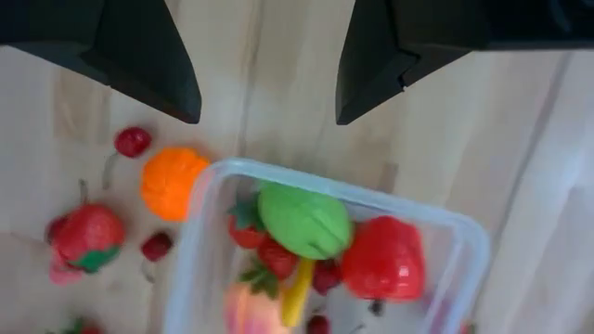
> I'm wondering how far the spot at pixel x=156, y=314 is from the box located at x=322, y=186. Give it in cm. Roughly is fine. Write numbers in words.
twenty-one centimetres
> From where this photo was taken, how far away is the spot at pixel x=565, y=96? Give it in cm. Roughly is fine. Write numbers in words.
twenty-one centimetres
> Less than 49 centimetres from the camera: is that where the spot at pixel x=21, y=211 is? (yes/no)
yes
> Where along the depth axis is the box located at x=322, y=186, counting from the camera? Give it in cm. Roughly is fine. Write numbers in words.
sixteen centimetres
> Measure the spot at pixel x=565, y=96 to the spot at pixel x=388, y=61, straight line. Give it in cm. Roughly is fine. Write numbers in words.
twenty-three centimetres
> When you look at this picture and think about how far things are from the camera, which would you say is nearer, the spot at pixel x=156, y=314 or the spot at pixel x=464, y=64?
the spot at pixel x=464, y=64
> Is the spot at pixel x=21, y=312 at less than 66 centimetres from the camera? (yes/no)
yes
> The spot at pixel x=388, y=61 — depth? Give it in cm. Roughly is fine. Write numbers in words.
six centimetres
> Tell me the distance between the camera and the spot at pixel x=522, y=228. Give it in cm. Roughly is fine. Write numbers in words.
twenty-four centimetres
